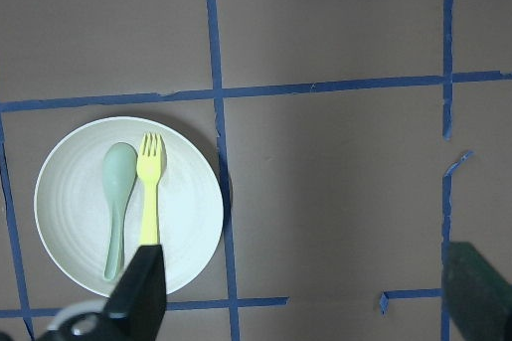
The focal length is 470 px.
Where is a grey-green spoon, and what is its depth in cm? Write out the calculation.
Position in the image: (120, 157)
Opposite edges: (112, 280), (120, 142)
Size in the image = √((120 - 112)² + (280 - 142)²) = 138 px
Physical size ≈ 14.9 cm
Depth = focal length × physical size / size in the image = 470 × 14.9 / 138 = 50.7 cm
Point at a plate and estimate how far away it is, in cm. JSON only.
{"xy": [70, 204], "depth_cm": 50.1}
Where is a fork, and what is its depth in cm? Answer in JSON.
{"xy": [149, 167], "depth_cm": 48.3}
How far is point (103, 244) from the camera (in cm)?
50.9
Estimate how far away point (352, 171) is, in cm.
49.1
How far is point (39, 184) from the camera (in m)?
0.481
